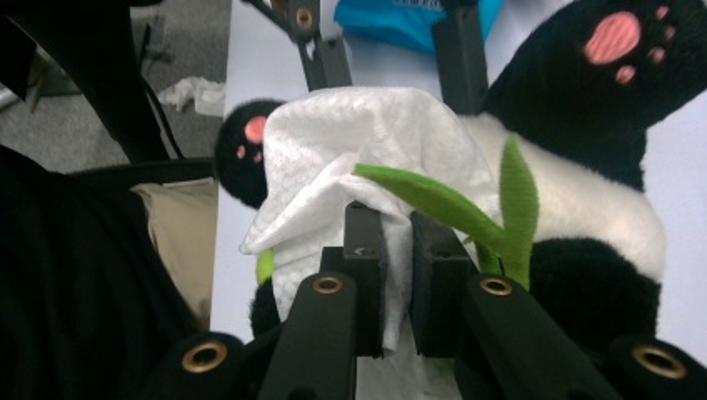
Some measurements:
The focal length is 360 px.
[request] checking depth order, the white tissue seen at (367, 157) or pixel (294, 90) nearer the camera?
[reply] white tissue seen at (367, 157)
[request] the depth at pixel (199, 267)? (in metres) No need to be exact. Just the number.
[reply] 0.32
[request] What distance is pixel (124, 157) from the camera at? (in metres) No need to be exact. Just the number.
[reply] 1.02
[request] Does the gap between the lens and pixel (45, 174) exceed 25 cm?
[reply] yes
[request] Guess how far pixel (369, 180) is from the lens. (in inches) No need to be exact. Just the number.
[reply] 4
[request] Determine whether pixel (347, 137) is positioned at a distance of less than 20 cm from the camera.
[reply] yes
